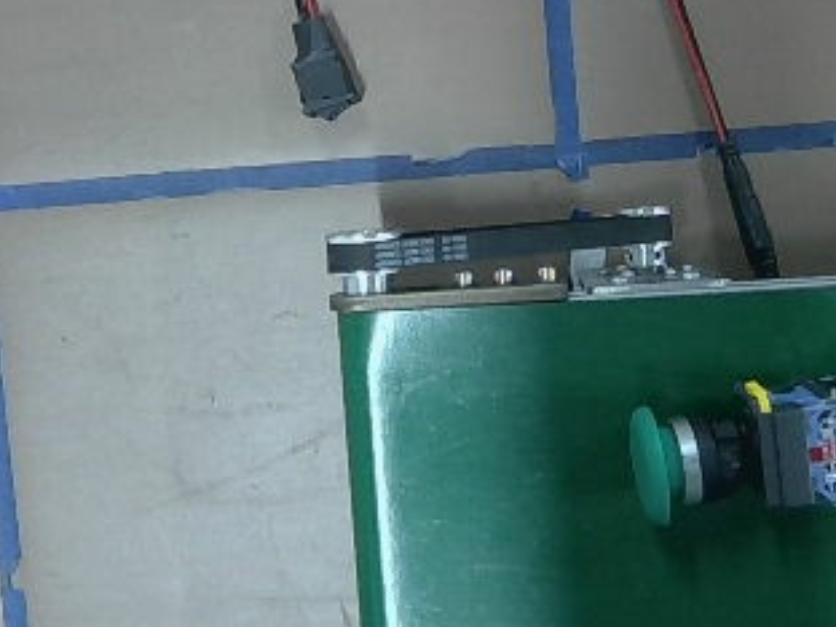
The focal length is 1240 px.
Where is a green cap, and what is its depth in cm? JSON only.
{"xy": [657, 456], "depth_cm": 40.3}
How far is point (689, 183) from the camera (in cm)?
48.5
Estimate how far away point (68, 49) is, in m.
0.486
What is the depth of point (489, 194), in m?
0.487
